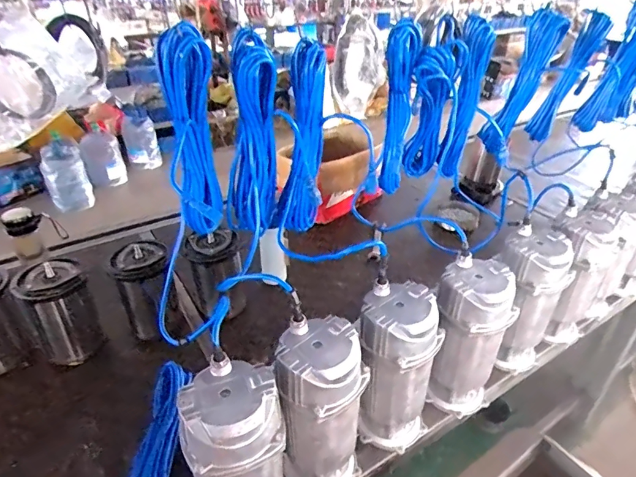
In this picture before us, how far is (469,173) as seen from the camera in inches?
65.28

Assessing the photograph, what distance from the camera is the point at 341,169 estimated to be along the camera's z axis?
4.633 ft

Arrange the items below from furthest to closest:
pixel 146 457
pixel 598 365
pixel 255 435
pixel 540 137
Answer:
pixel 598 365 > pixel 540 137 > pixel 146 457 > pixel 255 435

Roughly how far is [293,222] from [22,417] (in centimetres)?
73.6

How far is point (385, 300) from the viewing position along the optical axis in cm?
70.3

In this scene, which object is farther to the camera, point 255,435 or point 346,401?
point 346,401

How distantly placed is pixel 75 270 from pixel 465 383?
815 mm

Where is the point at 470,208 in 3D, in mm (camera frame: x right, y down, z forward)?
(513, -102, 1456)

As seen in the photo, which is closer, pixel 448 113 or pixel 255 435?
pixel 255 435

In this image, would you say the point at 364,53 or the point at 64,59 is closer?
the point at 64,59

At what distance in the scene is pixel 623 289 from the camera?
44.46 inches

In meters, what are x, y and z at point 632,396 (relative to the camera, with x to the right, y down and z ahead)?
(1.403, 0.706, 1.926)

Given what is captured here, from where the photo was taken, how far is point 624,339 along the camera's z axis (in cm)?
151.3

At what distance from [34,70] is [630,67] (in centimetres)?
158.4

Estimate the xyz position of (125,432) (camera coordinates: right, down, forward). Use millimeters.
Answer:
(-452, 454, 1012)

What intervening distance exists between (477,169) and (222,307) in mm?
1313

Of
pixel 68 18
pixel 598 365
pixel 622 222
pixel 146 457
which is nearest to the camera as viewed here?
pixel 146 457

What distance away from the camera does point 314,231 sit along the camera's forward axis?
55.75 inches

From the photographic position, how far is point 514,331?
0.876 metres

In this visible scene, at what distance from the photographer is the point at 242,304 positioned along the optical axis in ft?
3.578

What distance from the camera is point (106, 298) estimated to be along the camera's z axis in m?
0.949

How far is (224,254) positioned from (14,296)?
428 mm

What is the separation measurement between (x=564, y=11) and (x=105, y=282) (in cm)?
128.5
